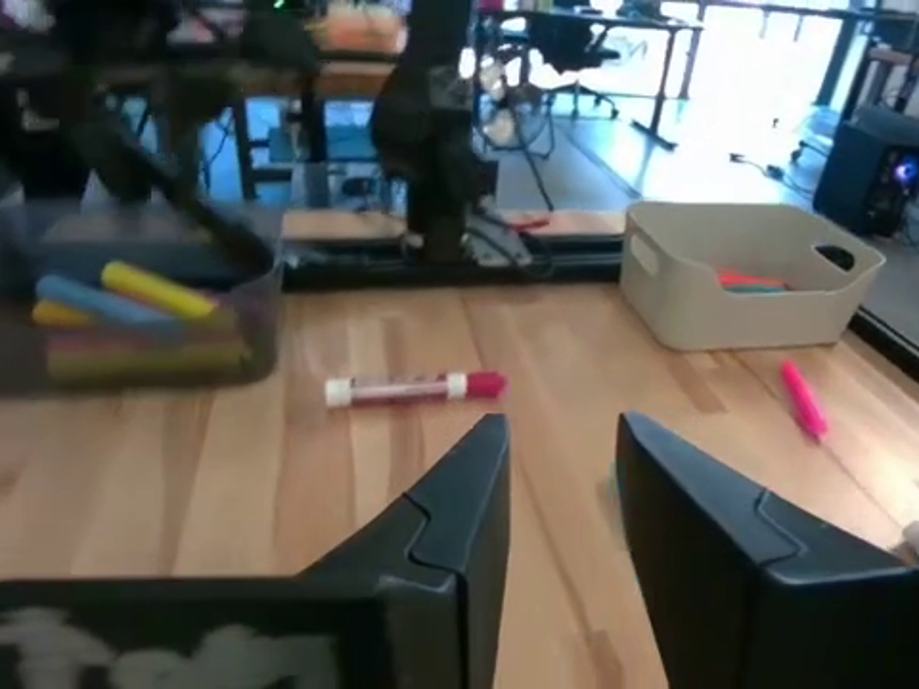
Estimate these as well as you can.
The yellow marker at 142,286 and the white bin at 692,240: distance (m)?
The direct distance between the yellow marker at 142,286 and the white bin at 692,240 works out to 0.468 meters.
